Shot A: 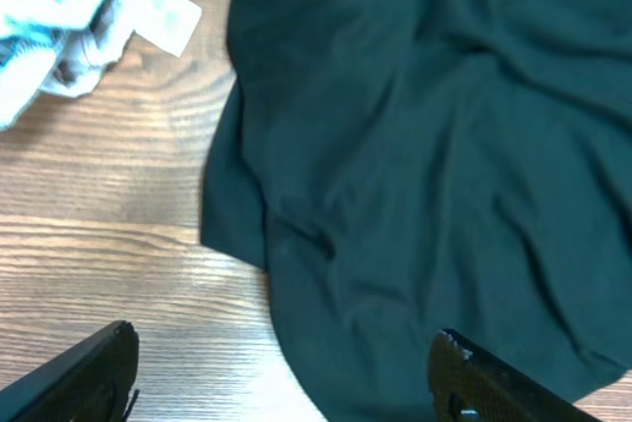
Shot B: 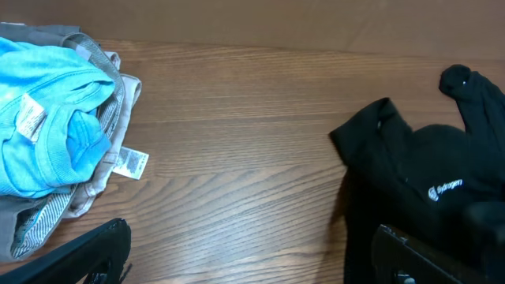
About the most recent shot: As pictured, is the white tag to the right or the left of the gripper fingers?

left

